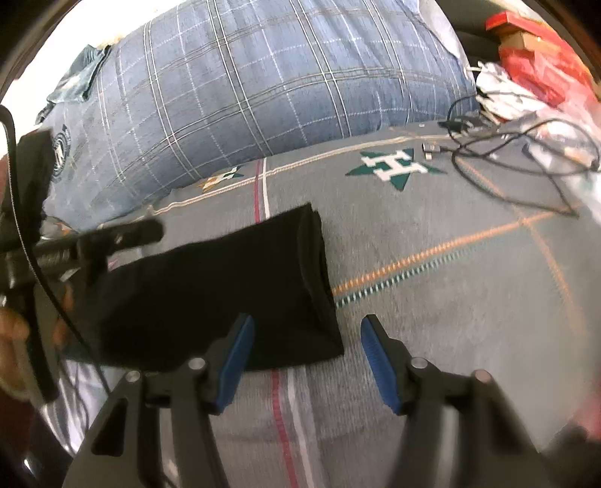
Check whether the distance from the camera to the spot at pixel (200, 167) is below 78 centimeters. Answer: Yes.
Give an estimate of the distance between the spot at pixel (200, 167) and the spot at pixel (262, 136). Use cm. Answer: 14.1 centimeters.
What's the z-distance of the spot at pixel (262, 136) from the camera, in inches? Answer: 14.9 inches.
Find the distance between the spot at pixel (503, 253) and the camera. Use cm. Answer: 13.4 centimeters.
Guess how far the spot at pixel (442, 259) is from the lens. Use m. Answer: 0.148 meters.
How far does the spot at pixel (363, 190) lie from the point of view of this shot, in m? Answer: 0.215 meters.
